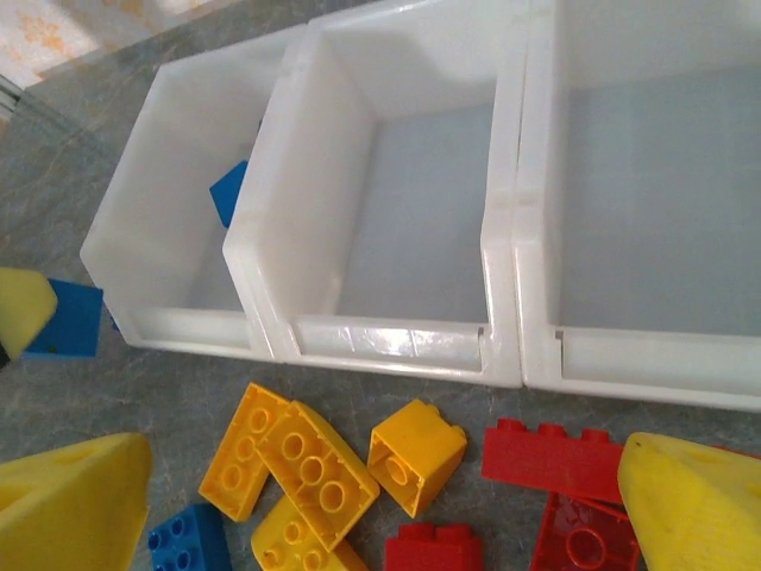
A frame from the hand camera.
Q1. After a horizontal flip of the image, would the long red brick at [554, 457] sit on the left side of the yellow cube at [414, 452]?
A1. Yes.

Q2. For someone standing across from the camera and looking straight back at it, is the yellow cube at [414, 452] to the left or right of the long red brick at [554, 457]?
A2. Right.

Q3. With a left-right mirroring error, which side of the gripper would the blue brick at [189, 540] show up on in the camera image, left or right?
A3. Right.

